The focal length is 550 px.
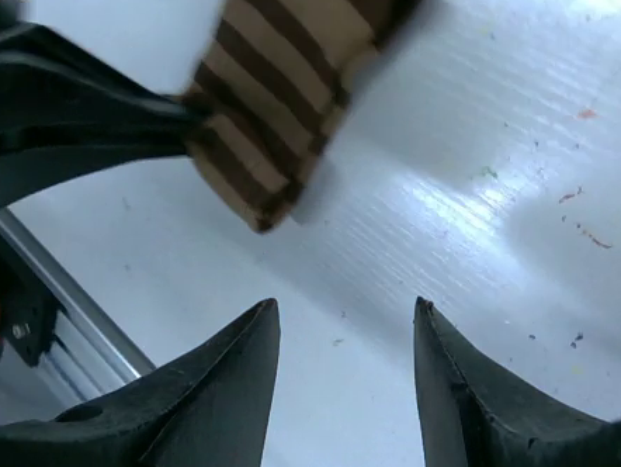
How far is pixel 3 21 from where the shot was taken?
20.4 centimetres

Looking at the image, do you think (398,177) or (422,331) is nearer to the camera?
(422,331)

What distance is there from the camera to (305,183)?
24.6 cm

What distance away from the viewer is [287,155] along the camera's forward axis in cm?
24.2

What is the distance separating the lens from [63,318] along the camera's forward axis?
1.359 feet

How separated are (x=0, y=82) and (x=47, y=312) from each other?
11.57 inches

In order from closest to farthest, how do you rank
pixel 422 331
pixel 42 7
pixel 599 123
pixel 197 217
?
1. pixel 422 331
2. pixel 599 123
3. pixel 197 217
4. pixel 42 7

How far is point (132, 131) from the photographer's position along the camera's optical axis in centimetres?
22.2

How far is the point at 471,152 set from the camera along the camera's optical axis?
0.651 feet

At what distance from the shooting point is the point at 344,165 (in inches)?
9.28

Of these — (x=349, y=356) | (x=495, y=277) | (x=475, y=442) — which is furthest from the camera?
(x=349, y=356)

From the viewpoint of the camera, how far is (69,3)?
1.120ft

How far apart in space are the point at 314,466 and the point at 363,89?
0.616 feet

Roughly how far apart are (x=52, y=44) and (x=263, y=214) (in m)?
0.103

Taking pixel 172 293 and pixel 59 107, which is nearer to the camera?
pixel 59 107

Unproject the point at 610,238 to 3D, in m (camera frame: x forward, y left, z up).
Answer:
(0.173, -0.099, -0.002)

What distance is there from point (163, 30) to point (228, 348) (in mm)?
233

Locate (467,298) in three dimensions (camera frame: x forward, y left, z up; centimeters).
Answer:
(21.0, -6.1, -2.5)

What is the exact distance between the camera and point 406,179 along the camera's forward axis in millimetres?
218

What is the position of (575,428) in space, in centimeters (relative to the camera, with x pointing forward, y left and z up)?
(6.4, -3.2, -2.4)

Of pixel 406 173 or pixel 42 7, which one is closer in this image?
pixel 406 173

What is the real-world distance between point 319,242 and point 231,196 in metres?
0.044

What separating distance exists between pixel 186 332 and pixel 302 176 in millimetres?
137
